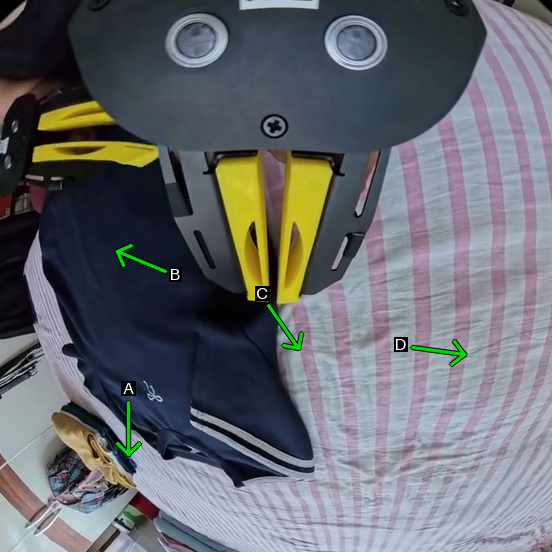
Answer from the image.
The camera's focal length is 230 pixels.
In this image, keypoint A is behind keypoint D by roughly 542 mm.
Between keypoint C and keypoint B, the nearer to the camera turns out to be keypoint C.
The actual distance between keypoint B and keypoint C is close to 358 mm.
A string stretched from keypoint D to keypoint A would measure 1350 mm.
